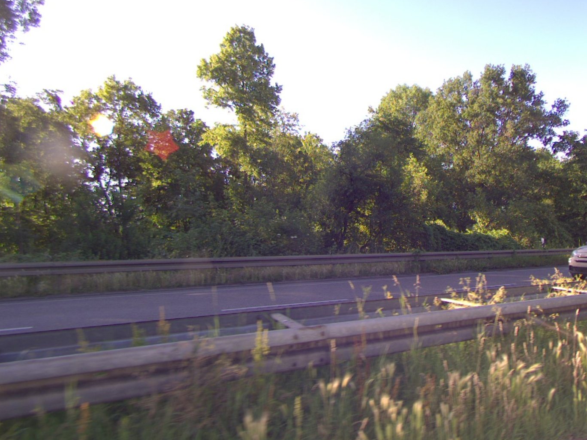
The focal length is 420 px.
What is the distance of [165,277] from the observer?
12.2m

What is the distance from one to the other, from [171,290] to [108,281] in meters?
1.72

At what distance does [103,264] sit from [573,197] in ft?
124

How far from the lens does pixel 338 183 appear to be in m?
18.4

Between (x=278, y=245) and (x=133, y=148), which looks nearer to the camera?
(x=278, y=245)

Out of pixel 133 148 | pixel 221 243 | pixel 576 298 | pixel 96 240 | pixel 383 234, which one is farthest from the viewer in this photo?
pixel 133 148

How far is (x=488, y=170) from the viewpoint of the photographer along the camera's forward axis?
35.5 meters

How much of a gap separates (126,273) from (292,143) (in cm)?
4813

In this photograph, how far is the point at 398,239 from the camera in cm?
2075

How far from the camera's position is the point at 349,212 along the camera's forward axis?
19.6 meters

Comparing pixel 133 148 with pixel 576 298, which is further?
pixel 133 148

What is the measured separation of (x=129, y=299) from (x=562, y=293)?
8592 mm

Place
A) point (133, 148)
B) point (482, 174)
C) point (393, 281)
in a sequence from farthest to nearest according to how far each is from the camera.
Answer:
point (133, 148) > point (482, 174) > point (393, 281)

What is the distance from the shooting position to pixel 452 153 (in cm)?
4875

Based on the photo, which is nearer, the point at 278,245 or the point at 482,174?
the point at 278,245

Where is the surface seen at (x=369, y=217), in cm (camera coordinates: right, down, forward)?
(340, -12, 1840)

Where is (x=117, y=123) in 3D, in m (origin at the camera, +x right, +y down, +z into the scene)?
(-18.47, -9.87, 47.14)

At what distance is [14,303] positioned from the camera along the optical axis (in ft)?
31.3

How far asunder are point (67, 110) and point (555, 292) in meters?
50.0

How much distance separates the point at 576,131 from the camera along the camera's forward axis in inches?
1429

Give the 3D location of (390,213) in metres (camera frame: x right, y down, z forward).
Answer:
(4.82, -0.33, 20.54)

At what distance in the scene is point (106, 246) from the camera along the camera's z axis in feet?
47.4

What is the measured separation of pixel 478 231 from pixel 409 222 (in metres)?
5.40
